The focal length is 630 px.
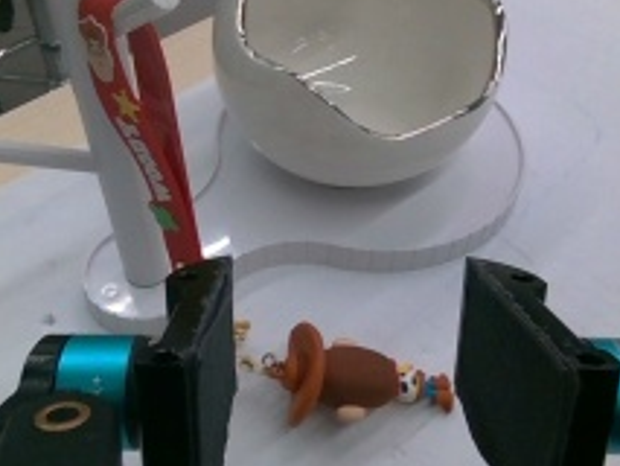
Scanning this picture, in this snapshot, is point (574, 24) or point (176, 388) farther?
point (574, 24)

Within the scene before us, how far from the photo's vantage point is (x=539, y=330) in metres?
0.082

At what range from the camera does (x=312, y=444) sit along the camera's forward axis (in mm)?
246

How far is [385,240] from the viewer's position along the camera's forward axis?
30.2 centimetres

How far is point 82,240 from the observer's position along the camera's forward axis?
1.017 feet

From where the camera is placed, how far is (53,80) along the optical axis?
1.333 meters

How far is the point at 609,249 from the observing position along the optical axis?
1.064 ft

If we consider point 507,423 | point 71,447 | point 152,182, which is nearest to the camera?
point 71,447

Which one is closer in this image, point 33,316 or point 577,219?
point 33,316

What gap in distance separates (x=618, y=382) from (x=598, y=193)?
306 mm

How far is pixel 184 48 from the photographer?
0.447 metres

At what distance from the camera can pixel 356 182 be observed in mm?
293

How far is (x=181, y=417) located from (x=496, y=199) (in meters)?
0.276

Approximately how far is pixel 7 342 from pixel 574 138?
1.069 ft

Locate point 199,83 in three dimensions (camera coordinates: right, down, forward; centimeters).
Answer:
(-6.9, -9.3, 39.9)

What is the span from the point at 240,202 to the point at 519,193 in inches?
5.97

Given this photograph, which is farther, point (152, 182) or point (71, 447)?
point (152, 182)

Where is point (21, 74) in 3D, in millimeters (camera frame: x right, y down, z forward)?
(-635, -348, 1394)

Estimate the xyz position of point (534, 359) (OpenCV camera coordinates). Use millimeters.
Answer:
(29, 16, 81)

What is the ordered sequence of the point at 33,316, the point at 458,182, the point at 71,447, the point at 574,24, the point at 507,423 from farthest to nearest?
the point at 574,24
the point at 458,182
the point at 33,316
the point at 507,423
the point at 71,447

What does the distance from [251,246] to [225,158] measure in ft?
0.205

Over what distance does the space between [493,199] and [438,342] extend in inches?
3.41

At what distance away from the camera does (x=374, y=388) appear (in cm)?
24.4
